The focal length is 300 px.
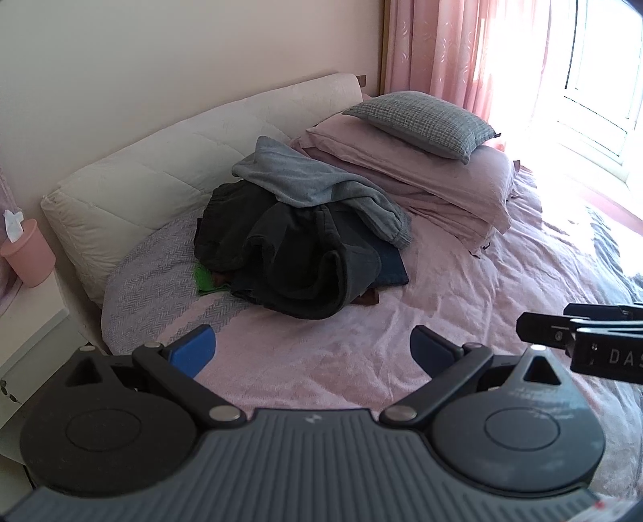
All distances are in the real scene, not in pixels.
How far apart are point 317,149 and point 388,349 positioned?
72.4 cm

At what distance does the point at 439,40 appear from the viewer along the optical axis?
1309 mm

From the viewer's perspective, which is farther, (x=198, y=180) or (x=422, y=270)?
(x=198, y=180)

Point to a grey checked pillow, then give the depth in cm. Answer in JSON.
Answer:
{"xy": [422, 121], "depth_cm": 78.0}

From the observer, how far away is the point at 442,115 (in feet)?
2.59

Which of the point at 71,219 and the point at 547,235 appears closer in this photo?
the point at 71,219

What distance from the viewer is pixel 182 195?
2.710 feet

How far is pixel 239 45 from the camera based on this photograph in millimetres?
964

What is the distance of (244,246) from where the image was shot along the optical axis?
593 millimetres

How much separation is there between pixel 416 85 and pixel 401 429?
6.979 feet

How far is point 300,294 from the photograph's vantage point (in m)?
0.56

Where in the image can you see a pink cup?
[28, 253]

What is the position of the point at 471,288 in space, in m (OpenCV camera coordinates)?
(0.411, 0.075, 0.690)

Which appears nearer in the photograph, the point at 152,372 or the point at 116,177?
the point at 152,372

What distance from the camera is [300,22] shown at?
110.9 centimetres

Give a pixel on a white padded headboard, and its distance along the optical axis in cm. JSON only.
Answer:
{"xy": [169, 169], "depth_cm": 77.6}

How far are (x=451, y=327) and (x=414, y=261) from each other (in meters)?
0.20

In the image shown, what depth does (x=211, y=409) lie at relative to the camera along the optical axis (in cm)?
6.3

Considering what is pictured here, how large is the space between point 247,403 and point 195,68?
42.44 inches

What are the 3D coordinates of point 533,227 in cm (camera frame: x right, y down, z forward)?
(78.8, -11.1, 84.9)
